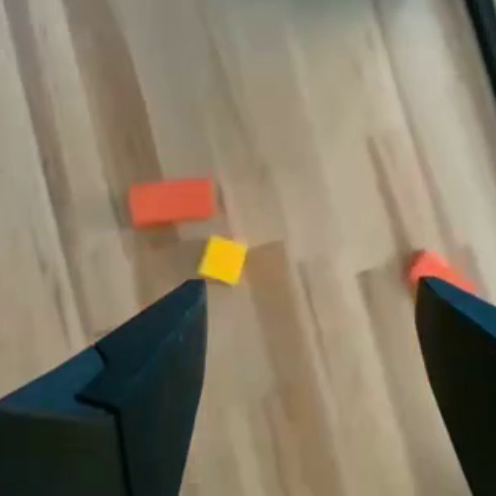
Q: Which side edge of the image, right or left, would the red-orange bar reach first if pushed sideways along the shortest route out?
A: Left
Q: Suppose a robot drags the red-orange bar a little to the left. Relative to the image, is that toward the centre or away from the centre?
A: Away from the centre
